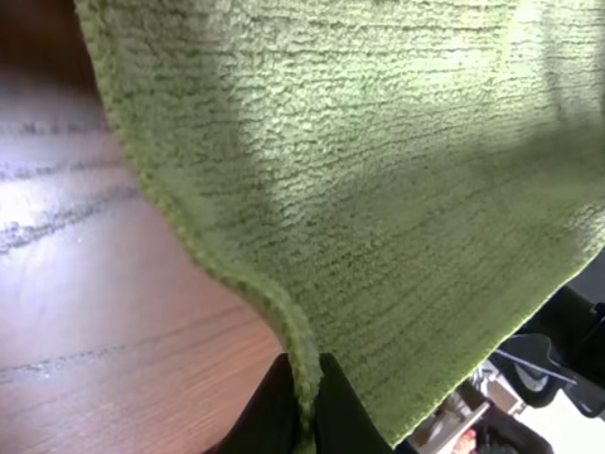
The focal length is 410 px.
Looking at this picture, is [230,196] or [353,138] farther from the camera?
[353,138]

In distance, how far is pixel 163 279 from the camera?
0.139 meters

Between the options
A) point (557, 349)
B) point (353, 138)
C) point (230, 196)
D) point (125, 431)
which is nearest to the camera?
point (230, 196)

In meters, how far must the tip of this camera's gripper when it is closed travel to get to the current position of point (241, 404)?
0.162

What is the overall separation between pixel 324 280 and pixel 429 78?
0.080 metres

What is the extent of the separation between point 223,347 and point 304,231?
91mm

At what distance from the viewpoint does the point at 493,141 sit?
0.607 feet

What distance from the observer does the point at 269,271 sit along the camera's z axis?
0.118 meters

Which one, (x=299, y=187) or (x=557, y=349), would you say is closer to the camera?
(x=299, y=187)

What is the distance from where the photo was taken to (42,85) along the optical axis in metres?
0.084

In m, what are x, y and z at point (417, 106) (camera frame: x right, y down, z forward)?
(0.041, -0.043, 0.146)

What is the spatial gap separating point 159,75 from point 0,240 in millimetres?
55

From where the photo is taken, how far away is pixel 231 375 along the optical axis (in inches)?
8.23

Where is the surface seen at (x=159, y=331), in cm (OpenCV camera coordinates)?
(-5.4, 3.9, 15.4)

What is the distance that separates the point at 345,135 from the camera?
12.9 cm

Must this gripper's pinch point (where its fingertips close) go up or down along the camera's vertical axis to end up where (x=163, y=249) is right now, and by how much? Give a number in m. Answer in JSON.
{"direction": "up", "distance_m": 0.027}

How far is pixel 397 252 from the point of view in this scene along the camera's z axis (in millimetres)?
148

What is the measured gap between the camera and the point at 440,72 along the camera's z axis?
14.7cm

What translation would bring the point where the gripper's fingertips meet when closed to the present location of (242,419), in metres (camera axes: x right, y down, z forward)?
(-0.008, -0.004, -0.032)

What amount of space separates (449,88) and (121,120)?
0.387 ft

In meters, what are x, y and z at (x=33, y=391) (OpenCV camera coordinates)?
(-0.088, 0.054, 0.132)

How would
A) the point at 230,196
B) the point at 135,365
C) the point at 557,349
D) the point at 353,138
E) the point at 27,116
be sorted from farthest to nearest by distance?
1. the point at 557,349
2. the point at 135,365
3. the point at 353,138
4. the point at 230,196
5. the point at 27,116

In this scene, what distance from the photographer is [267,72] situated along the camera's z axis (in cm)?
10.5

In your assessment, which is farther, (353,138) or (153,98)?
(353,138)

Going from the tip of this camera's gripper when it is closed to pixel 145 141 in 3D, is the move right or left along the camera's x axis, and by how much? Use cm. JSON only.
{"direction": "left", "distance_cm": 3.5}

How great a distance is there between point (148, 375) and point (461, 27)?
0.180 m

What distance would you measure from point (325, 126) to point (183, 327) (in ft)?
0.316
